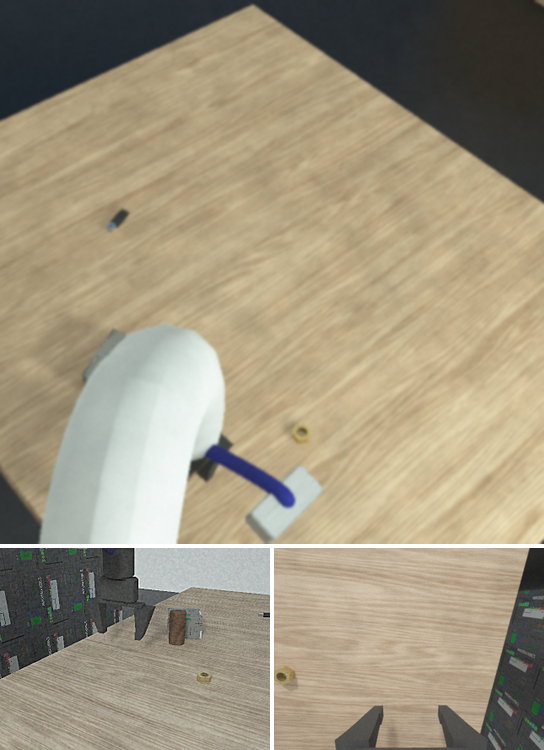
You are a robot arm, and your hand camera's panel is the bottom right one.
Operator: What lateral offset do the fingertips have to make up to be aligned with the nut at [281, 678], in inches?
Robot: Left 6.5 in
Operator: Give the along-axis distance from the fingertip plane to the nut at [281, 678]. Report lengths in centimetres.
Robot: Approx. 2.7 cm
